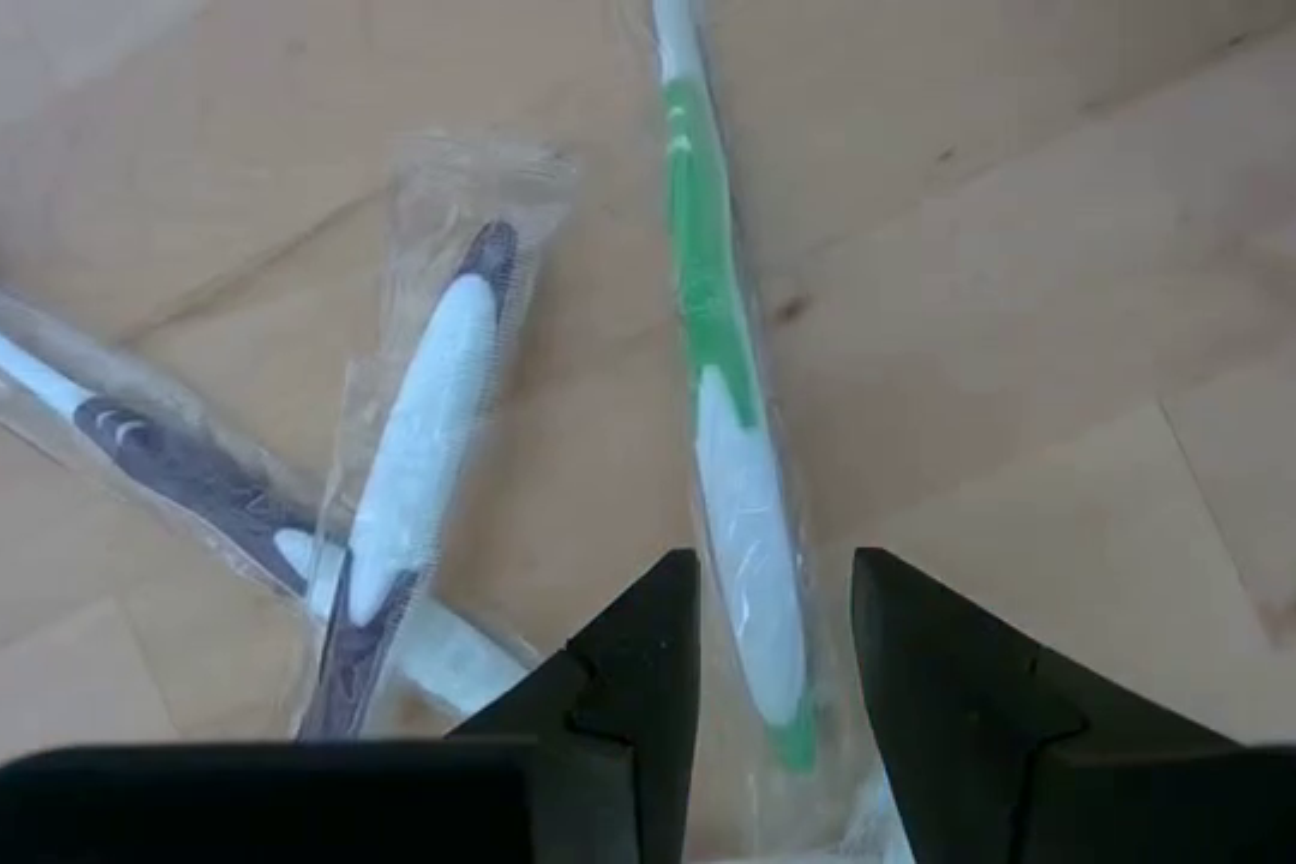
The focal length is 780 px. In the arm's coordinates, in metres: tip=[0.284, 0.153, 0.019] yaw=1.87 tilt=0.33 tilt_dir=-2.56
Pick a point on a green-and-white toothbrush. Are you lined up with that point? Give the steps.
Green-and-white toothbrush: pixel (728, 457)
Where the gripper would land: (770, 550)
Error right in the image ≈ -0.007 m
Error up in the image ≈ 0.016 m
Image right, in the arm's axes = (cos(yaw), sin(yaw)) = (cos(1.87), sin(1.87)) = (-0.295, 0.956)
Image up, in the arm's axes = (-sin(yaw), cos(yaw)) = (-0.956, -0.295)
Move = error right * image right + error up * image up = -0.007 * (-0.295, 0.956) + 0.016 * (-0.956, -0.295) = (-0.013, -0.011) m
New position = tip + move = (0.284, 0.153) + (-0.013, -0.011) = (0.271, 0.142) m
Length of the move = sqrt((-0.013)^2 + (-0.011)^2) = 0.017 m
Lined up (within 0.02 m)? 0.017 < 0.02, so yes
